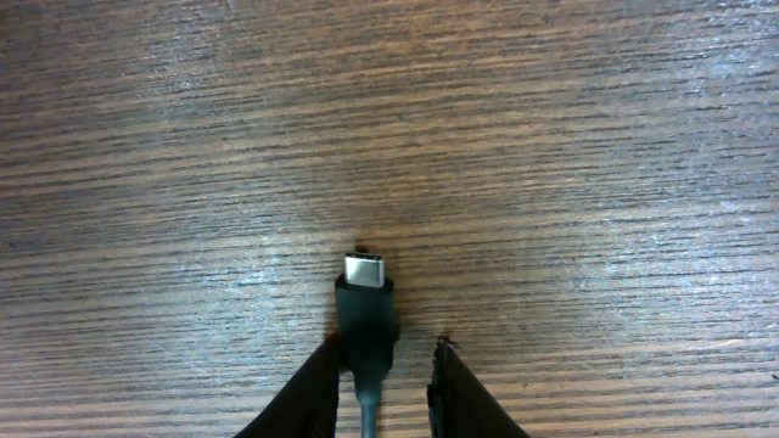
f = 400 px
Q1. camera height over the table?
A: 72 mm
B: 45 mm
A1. A

